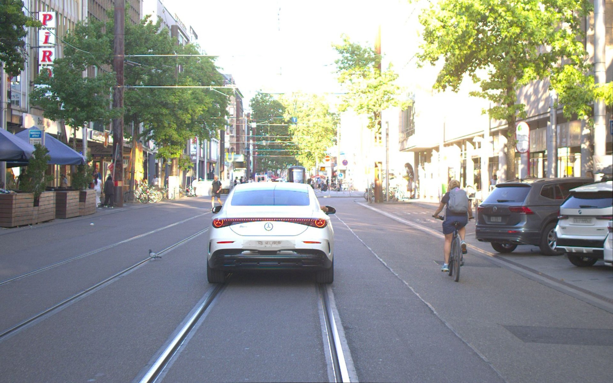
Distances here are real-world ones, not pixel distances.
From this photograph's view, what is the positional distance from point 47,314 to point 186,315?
1.58 m

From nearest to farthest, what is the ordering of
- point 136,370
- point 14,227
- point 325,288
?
point 136,370
point 325,288
point 14,227

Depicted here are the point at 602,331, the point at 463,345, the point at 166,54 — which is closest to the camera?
the point at 463,345

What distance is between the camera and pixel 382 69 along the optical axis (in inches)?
2914

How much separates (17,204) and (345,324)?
73.0ft

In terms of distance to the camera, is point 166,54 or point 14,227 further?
point 166,54

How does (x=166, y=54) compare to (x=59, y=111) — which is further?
(x=166, y=54)

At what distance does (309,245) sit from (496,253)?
11.1 meters

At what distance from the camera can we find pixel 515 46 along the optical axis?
2841cm

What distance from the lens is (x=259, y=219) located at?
14.7m

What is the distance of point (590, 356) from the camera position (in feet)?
32.8

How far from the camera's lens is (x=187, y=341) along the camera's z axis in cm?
1030

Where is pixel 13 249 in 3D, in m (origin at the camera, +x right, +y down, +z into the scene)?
(-6.14, 1.29, 23.08)

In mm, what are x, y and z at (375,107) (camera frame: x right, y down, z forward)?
(4770, -5338, 72911)

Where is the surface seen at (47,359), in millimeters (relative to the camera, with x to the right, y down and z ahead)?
(-2166, 1436, 9210)

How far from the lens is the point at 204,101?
246ft

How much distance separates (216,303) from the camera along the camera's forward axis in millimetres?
13575

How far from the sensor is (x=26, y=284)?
15.7 metres

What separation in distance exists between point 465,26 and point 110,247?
10977mm

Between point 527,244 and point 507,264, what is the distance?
185cm

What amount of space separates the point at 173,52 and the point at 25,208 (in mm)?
28558

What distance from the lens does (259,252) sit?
48.0ft
